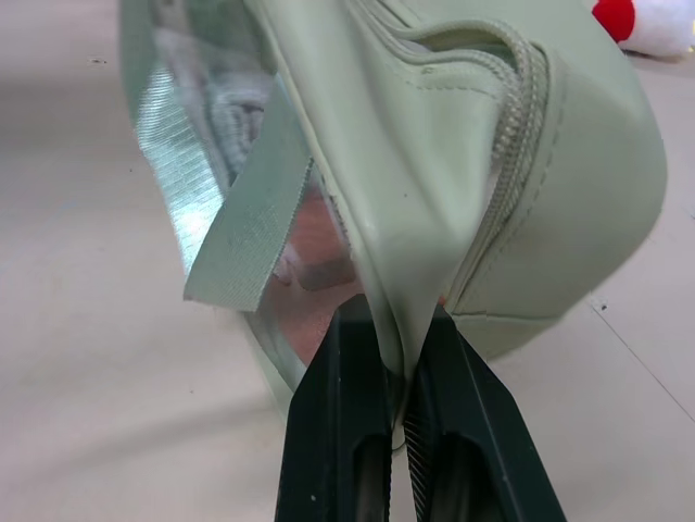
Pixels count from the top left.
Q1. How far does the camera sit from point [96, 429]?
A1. Point [96, 429] sits about 16.5 cm away.

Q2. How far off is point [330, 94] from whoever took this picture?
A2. I'd estimate 7.8 cm.

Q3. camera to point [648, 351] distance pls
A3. Roughly 22.5 cm from the viewpoint.

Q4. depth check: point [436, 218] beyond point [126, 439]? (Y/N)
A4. N

